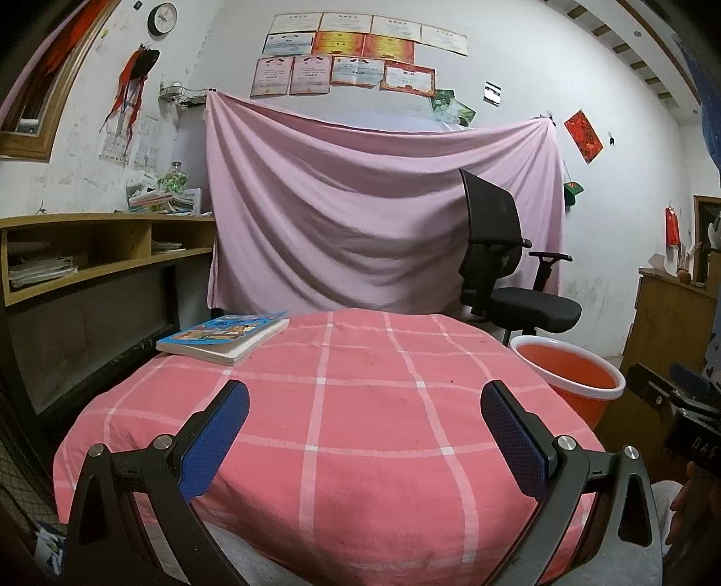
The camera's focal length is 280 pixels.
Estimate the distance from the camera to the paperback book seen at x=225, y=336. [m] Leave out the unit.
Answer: 0.340
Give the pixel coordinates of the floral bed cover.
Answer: floral bed cover not visible
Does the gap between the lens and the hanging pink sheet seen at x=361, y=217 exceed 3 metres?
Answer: no
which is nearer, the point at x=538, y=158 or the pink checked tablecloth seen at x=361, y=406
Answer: pink checked tablecloth seen at x=361, y=406
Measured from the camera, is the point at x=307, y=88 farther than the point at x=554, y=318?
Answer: yes
